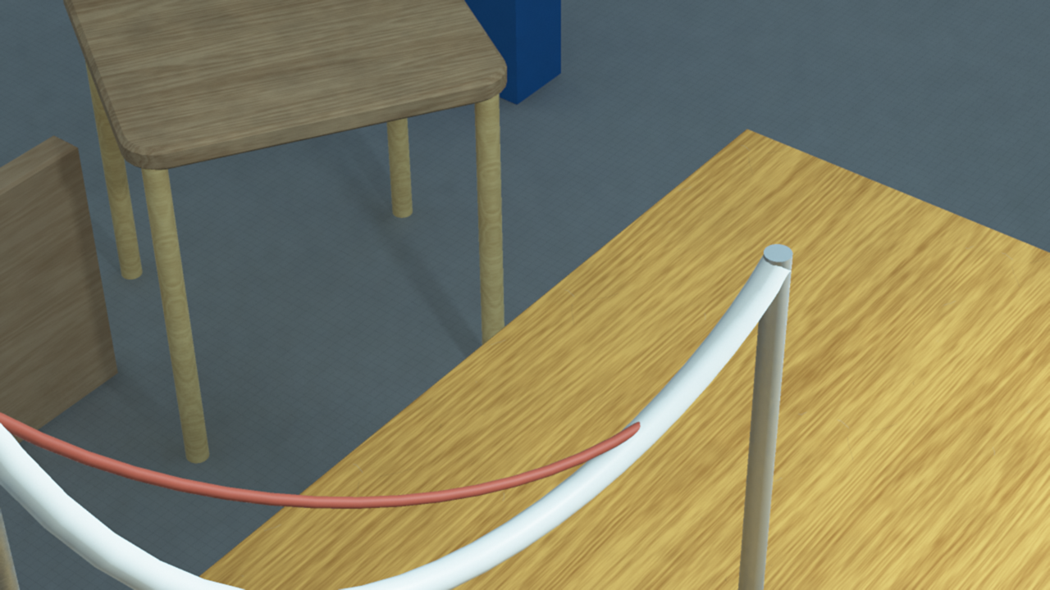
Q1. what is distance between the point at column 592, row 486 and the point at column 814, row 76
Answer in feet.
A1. 7.6

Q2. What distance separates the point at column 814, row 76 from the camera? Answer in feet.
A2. 10.4

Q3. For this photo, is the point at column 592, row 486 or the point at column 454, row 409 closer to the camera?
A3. point at column 592, row 486

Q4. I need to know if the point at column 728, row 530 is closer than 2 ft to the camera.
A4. no

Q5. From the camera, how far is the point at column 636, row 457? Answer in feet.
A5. 3.0

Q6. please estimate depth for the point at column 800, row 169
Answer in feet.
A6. 4.8

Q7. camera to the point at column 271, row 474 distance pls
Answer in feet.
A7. 8.2

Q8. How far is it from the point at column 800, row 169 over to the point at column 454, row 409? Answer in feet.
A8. 1.1

